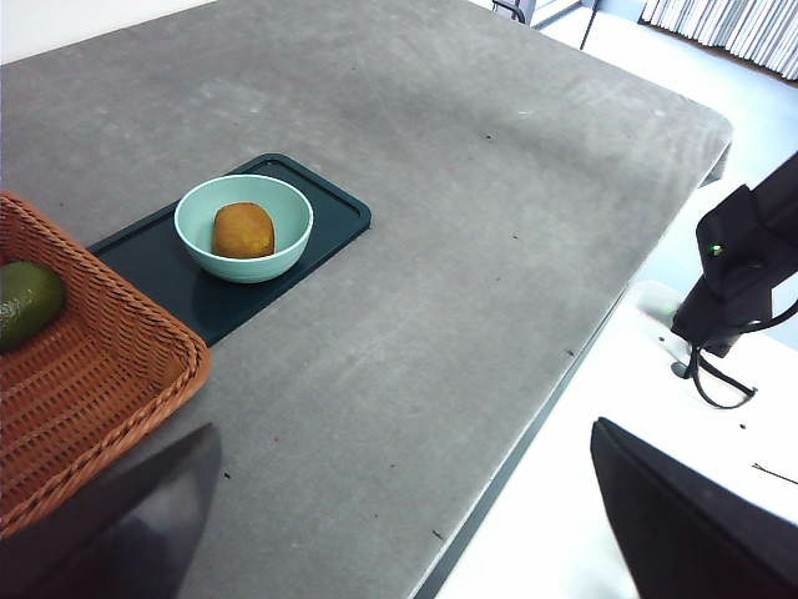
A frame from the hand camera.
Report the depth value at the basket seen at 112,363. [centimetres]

45.1 cm

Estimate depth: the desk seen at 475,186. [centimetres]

69.1 cm

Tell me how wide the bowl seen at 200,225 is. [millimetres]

118 mm

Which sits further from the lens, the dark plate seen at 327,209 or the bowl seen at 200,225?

The dark plate

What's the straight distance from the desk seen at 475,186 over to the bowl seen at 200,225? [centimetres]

32.6 cm

